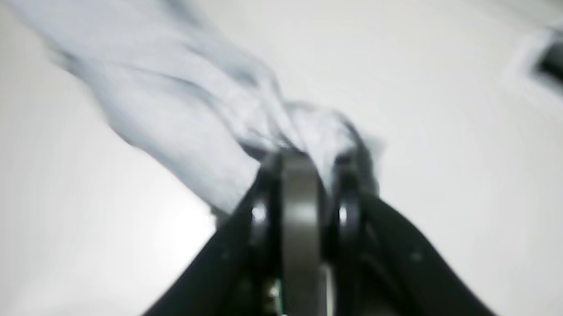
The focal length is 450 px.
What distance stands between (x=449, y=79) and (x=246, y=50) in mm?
243

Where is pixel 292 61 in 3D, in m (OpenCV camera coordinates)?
(0.015, -0.111, 0.548)

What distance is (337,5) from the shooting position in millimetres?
575

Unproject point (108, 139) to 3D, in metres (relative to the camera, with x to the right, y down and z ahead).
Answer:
(-0.186, -0.018, 0.512)

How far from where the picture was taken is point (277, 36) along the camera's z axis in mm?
559

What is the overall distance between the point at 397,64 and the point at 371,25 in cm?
6.0

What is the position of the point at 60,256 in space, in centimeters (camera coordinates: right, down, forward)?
(-22.4, 10.1, 47.1)

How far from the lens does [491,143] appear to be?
1.688ft

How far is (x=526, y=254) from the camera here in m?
0.47

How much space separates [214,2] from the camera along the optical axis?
1.882 ft

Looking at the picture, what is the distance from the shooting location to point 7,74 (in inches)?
21.16

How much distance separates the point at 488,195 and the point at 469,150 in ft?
0.18

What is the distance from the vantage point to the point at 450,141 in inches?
20.29

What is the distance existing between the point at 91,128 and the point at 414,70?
1.222 feet

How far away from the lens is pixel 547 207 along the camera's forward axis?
0.49 metres

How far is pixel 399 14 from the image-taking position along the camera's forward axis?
57.1 centimetres

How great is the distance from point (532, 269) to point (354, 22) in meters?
0.35

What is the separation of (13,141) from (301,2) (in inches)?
14.18
